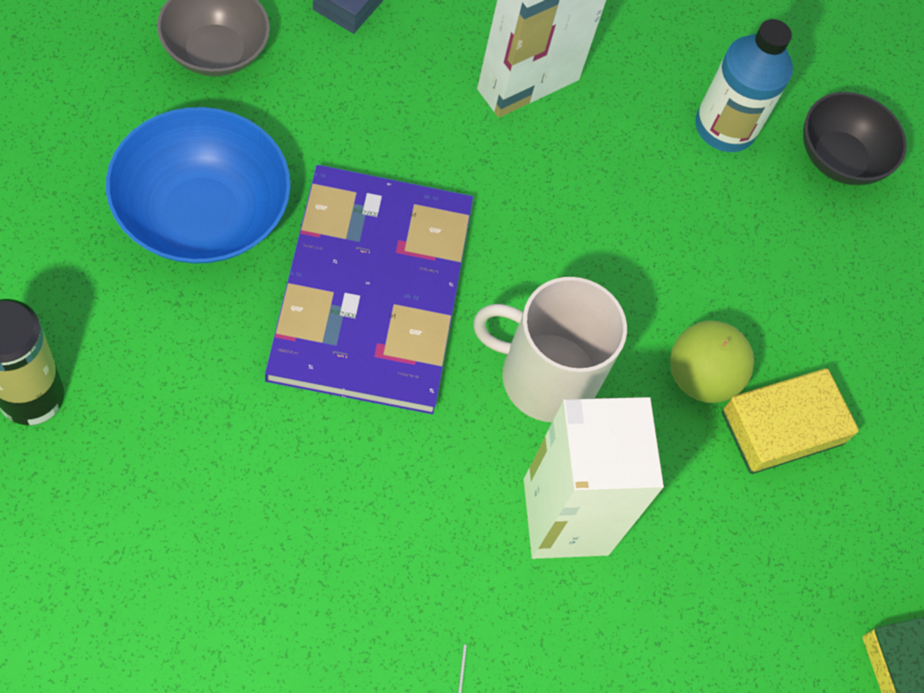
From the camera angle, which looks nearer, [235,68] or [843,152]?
[235,68]

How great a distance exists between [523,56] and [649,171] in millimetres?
173

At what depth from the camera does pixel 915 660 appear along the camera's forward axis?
1071mm

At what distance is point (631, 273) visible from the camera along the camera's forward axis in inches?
48.32

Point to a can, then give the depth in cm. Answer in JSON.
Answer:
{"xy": [26, 367], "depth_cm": 99.7}

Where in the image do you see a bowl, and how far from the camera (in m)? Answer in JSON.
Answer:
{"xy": [853, 138], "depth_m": 1.322}

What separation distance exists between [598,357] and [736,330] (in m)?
0.122

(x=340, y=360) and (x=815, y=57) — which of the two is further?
(x=815, y=57)

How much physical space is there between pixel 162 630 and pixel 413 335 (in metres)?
0.324

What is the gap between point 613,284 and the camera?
1220 millimetres

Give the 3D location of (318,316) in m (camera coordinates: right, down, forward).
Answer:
(-0.125, -0.026, 1.149)

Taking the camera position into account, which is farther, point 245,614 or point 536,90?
point 536,90

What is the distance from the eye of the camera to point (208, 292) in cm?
116.5

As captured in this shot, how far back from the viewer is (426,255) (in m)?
1.189

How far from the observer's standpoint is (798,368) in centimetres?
120.7

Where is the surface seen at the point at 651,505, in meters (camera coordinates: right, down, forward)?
(0.163, 0.136, 1.132)

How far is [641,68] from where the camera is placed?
133.1 centimetres

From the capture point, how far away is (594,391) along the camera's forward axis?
1.117 meters

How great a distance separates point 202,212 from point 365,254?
0.154 m
